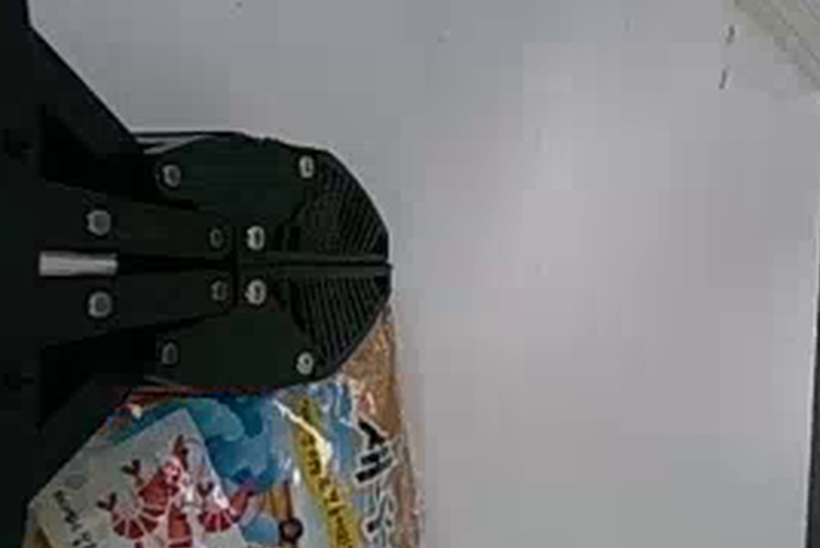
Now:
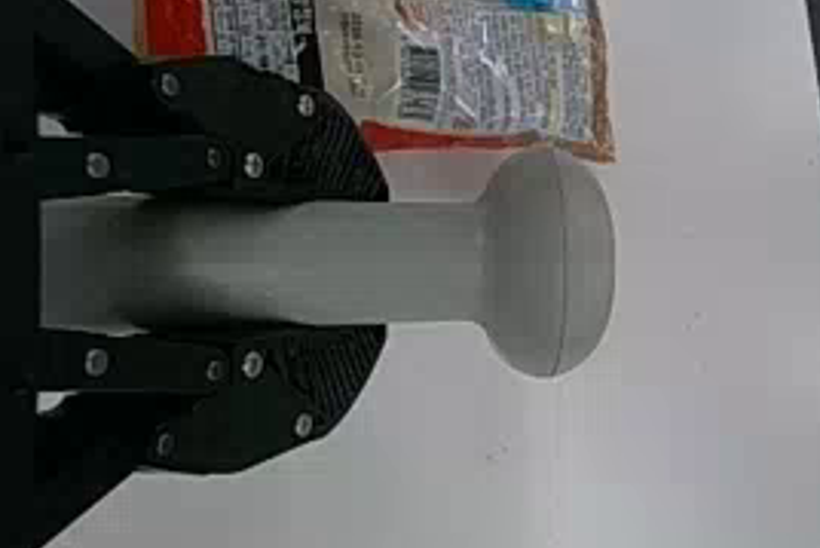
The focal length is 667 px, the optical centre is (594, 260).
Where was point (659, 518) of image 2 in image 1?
out of view
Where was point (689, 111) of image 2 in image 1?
out of view
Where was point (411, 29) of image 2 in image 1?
out of view
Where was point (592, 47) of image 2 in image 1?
out of view
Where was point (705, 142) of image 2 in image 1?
out of view
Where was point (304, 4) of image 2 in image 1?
out of view
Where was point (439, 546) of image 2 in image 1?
out of view
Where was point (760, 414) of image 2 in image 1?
out of view
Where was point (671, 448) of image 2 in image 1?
out of view
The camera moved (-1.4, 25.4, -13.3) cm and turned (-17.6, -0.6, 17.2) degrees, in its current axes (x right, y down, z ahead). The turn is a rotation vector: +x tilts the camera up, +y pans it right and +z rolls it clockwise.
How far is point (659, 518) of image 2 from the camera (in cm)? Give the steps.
In image 1: out of view, so can't triangulate
Estimated depth ~ 40.2 cm
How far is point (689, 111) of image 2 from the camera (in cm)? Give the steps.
In image 1: out of view, so can't triangulate
Estimated depth ~ 46.5 cm
